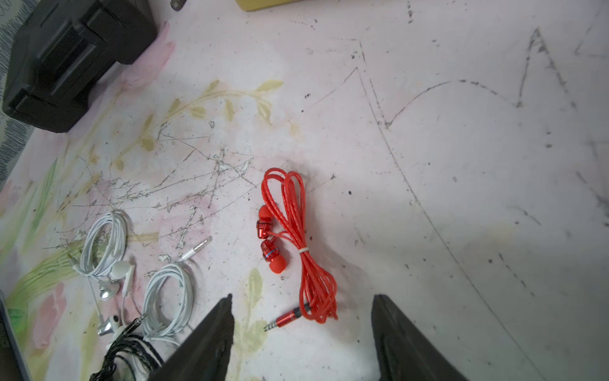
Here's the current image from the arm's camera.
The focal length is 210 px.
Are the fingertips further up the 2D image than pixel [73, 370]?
Yes.

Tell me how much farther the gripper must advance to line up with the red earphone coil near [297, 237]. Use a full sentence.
In the gripper's forward direction, the gap from the tips to the red earphone coil near [297, 237] measures 0.048 m.

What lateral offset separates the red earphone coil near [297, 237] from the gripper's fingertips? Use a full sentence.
The side offset from the fingertips to the red earphone coil near [297, 237] works out to 0.004 m to the left.

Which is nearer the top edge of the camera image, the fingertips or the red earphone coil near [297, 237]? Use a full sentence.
The red earphone coil near [297, 237] is nearer the top of the camera image than the fingertips.

